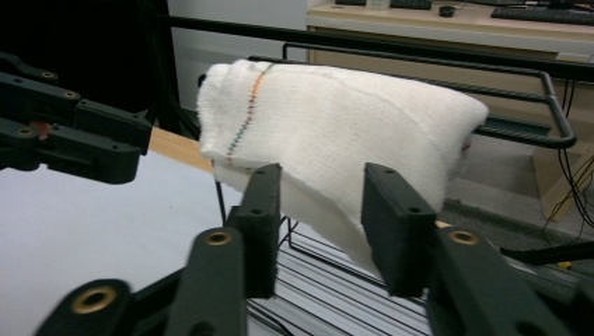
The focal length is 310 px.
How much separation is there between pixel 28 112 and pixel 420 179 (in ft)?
0.692

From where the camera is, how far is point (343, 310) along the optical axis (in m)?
0.339

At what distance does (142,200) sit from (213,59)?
1.435m

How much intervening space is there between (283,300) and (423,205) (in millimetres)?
314

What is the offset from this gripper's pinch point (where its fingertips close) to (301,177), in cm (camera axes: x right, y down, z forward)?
(-0.6, -0.2, 3.8)

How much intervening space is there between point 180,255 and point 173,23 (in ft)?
4.235

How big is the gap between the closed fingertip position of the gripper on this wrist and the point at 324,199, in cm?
3.2

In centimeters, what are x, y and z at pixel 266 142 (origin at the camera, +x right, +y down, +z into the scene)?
(-1.6, -1.4, 16.5)

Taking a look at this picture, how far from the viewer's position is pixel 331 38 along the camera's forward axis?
3.403 feet

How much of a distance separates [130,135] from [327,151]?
0.116m

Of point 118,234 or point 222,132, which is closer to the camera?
point 222,132

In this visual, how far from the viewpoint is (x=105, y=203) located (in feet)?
1.584

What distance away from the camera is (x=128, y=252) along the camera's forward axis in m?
0.404

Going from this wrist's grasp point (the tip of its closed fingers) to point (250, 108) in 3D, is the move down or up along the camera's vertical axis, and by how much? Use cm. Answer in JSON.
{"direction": "up", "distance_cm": 4.0}

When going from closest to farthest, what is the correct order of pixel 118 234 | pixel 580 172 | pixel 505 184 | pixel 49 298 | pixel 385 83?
pixel 385 83 < pixel 49 298 < pixel 118 234 < pixel 580 172 < pixel 505 184

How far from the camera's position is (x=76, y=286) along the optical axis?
1.187 ft

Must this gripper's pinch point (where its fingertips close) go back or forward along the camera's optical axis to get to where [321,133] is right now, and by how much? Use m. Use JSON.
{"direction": "forward", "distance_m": 0.041}

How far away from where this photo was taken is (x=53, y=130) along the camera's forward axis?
0.145m

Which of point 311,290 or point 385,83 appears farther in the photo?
point 311,290

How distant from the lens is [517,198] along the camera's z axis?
1424 mm

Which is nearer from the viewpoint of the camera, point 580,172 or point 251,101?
point 251,101

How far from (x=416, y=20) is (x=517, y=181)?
38.84 inches

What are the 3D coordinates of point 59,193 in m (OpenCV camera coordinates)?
(-0.395, 0.044, 0.504)

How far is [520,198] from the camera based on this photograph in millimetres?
1424

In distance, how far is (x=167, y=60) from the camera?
158.1cm

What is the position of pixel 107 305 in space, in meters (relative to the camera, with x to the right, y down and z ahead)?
(-0.033, 0.024, 0.052)

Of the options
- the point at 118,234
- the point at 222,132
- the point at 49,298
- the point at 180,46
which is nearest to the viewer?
the point at 222,132
